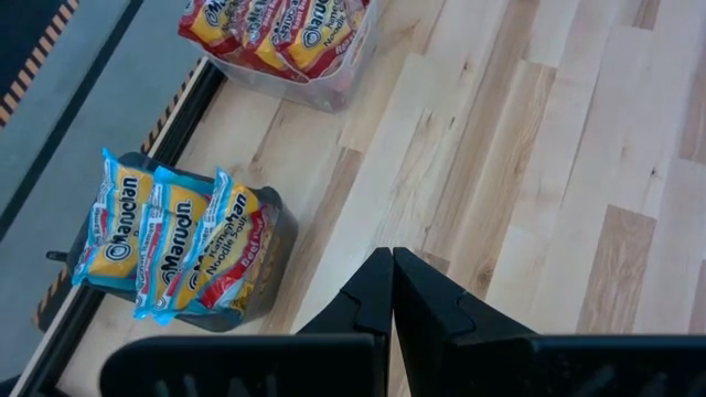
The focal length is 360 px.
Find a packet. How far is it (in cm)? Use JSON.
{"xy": [174, 207], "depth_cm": 32.8}
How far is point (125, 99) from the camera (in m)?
1.536
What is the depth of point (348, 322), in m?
0.062
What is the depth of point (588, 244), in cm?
36.4
